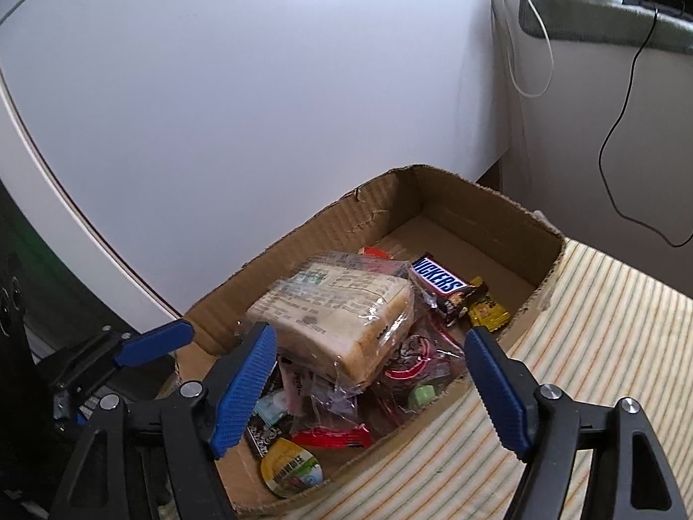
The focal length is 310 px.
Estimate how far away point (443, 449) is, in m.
0.155
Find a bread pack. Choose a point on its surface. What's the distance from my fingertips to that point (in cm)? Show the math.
Where the fingertips would meet: at (369, 332), depth ≈ 12.9 cm
Bread pack: at (336, 312), depth ≈ 17.5 cm
Forward = object depth − fingertip depth = 17.5 − 12.9 = 4.6 cm
Right of the fingertips ≈ -1.9 cm
Down from the fingertips ≈ 0.0 cm
Straight-line distance = √(forward² + right² + down²) = √(4.6² + (-1.9)² + 0.0²) = 5.0 cm
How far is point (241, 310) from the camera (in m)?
0.242
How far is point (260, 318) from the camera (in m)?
0.198
